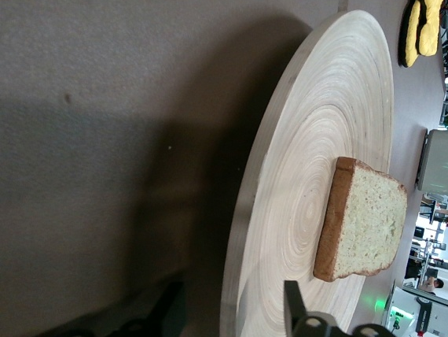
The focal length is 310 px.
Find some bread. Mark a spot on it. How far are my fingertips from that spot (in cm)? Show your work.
Where the fingertips would meet: at (234, 296), depth ≈ 16.4 cm
Bread: at (362, 228), depth ≈ 30.6 cm
Forward = object depth − fingertip depth = 30.6 − 16.4 = 14.2 cm
Right of the fingertips ≈ 12.0 cm
Down from the fingertips ≈ -1.5 cm
Straight-line distance = √(forward² + right² + down²) = √(14.2² + 12.0² + (-1.5)²) = 18.7 cm
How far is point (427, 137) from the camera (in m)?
1.17
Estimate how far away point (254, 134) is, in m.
0.19
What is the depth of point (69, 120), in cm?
9.6
